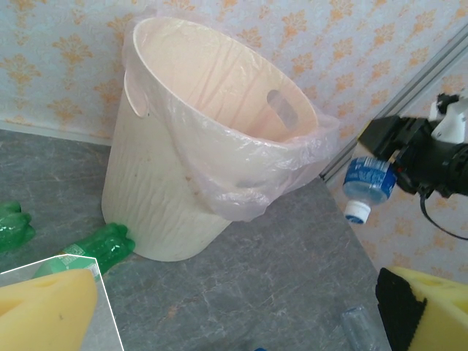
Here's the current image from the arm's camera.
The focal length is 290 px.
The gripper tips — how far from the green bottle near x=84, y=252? I estimate 13in.
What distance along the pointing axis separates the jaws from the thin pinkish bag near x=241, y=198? Around 8in to go.
